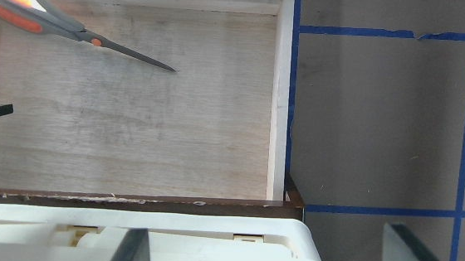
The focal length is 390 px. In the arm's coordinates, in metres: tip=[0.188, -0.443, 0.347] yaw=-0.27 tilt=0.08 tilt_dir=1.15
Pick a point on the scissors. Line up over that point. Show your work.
Scissors: at (23, 7)
Where the gripper would land: (246, 145)
Offset right in the image ≈ -0.203 m
Offset up in the image ≈ 0.135 m
Image right, in the arm's axes = (cos(yaw), sin(yaw)) = (cos(-0.27), sin(-0.27)) = (0.964, -0.267)
Image up, in the arm's axes = (-sin(yaw), cos(yaw)) = (0.267, 0.964)
Move = offset right × image right + offset up × image up = -0.203 × (0.964, -0.267) + 0.135 × (0.267, 0.964) = (-0.160, 0.184) m
Goal = tip + move = (0.188, -0.443) + (-0.160, 0.184) = (0.028, -0.259) m
Length of the move = √((-0.160)² + 0.184²) = 0.244 m
Already lined up (within 0.02 m)? 0.244 ≥ 0.02, so no
